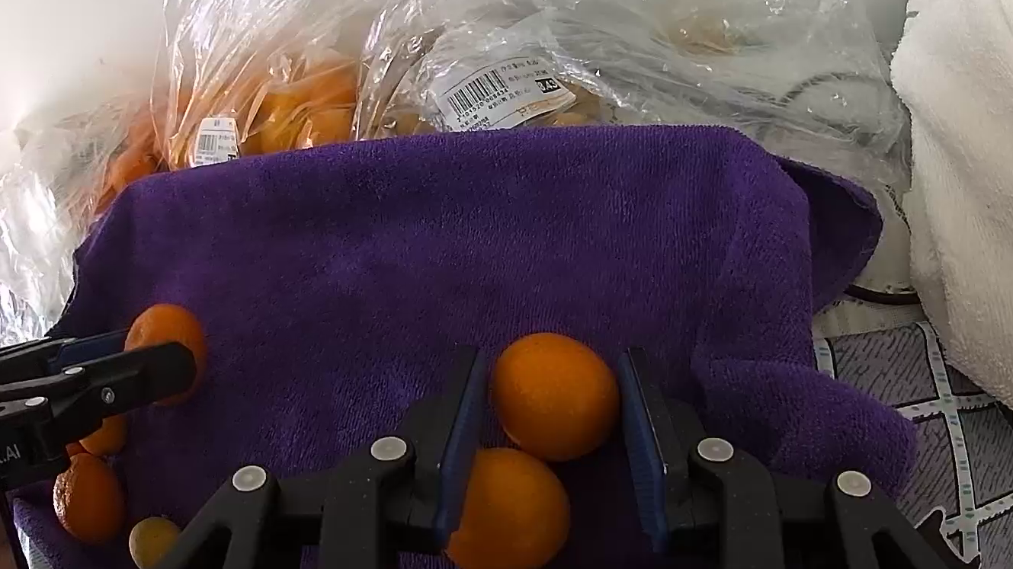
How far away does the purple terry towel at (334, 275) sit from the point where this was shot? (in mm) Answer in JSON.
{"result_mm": 170}
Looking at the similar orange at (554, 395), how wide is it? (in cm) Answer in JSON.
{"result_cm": 3.0}
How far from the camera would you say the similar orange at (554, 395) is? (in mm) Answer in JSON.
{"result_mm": 103}
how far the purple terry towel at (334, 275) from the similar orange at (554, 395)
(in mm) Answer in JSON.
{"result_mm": 111}
